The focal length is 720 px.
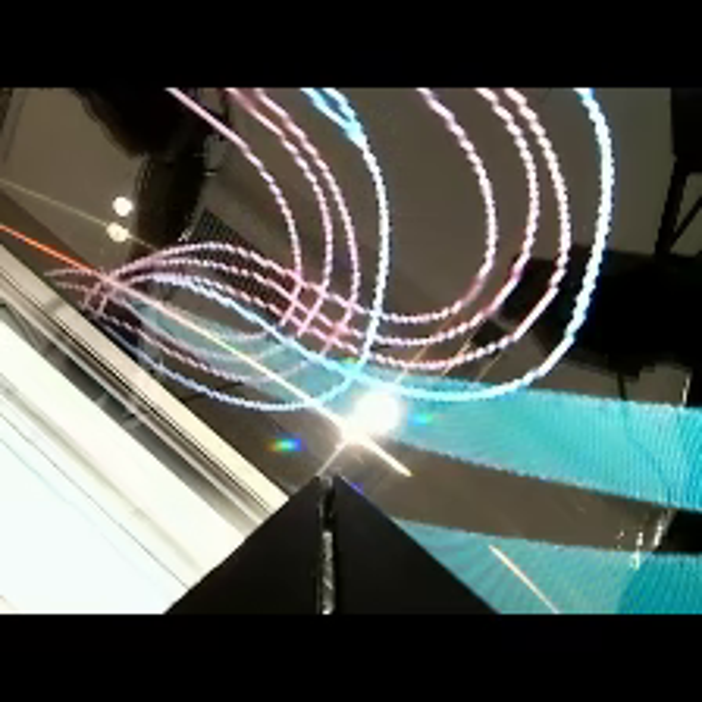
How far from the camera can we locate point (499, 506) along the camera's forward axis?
0.28m

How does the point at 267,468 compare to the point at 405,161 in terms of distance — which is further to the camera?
the point at 267,468

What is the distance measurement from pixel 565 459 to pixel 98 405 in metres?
0.22

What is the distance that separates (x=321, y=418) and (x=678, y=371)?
13.5cm

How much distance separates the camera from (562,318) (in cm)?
24.5

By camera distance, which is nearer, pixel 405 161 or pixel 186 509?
pixel 405 161

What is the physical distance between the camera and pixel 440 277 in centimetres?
26.0

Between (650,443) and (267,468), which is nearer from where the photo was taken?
(650,443)

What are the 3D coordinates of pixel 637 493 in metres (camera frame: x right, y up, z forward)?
(0.117, -0.037, 0.254)

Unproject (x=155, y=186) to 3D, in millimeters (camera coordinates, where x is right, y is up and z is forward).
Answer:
(-63, 86, 304)

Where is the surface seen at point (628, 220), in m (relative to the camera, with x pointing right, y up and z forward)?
(0.101, 0.053, 0.226)

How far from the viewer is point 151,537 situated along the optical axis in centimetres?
35.3

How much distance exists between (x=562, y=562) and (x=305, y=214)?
166 millimetres

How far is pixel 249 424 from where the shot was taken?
32.1cm

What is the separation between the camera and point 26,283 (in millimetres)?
352

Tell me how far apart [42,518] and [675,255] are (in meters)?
0.31

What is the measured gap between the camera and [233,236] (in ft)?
0.97

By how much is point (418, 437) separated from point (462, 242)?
0.08 metres

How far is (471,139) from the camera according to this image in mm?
240

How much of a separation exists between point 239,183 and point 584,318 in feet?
0.46

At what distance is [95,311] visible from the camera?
0.34 m
